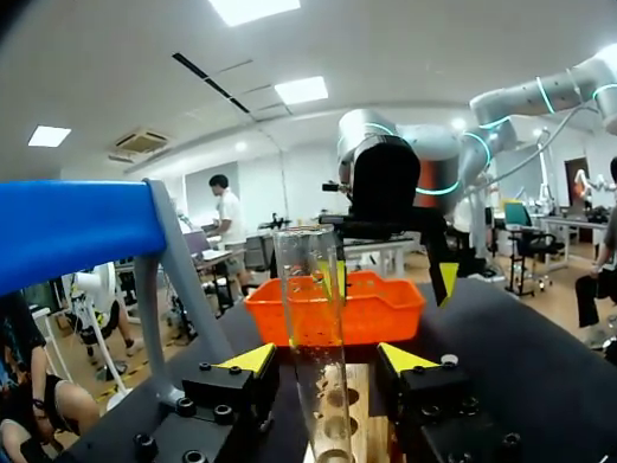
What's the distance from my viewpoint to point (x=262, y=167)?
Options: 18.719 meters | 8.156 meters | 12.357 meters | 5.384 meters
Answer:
5.384 meters
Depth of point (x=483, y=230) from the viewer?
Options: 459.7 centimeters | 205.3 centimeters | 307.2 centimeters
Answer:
205.3 centimeters
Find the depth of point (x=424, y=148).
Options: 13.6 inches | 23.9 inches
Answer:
13.6 inches
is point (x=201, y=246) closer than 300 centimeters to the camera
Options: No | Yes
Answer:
Yes
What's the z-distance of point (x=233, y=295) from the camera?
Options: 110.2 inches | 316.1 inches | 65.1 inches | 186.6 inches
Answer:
110.2 inches
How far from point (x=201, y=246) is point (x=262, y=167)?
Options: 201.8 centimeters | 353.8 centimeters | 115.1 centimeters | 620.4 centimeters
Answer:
353.8 centimeters
